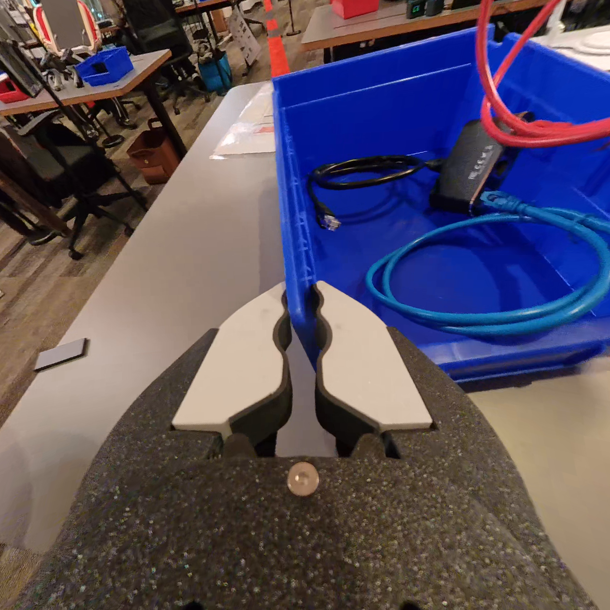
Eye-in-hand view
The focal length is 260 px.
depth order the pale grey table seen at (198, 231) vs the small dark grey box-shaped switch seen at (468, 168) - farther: pale grey table
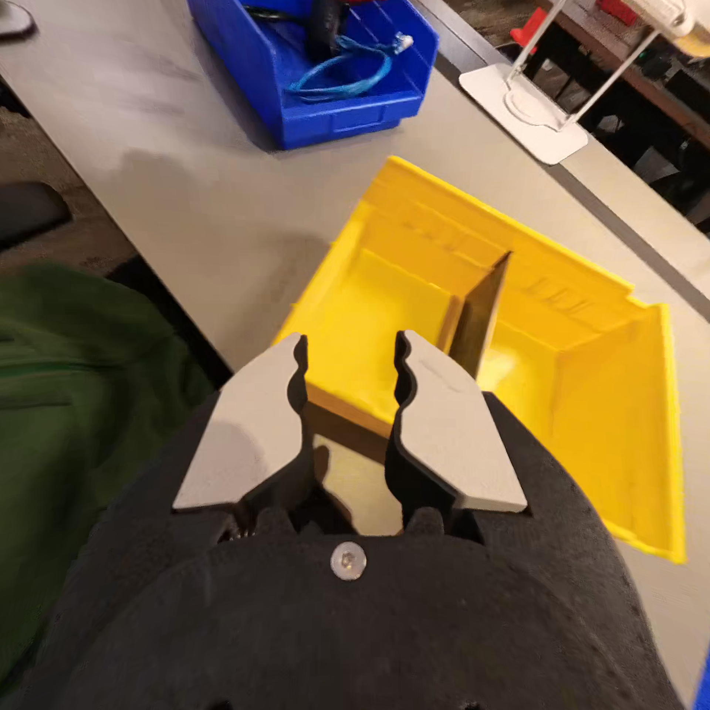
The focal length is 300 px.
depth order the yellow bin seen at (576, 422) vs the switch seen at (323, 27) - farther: switch
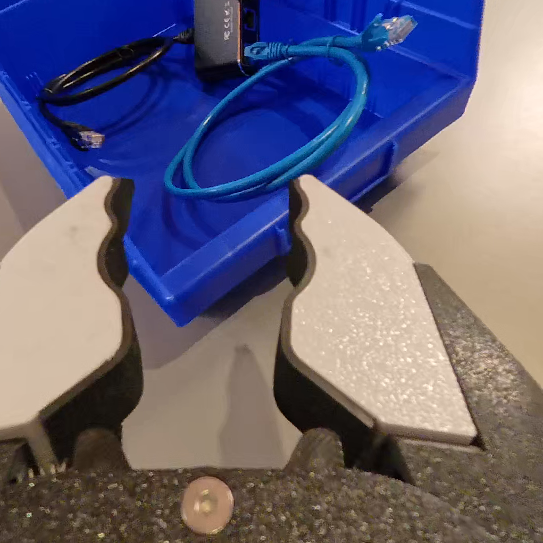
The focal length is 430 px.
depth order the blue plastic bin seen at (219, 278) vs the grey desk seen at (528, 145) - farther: grey desk
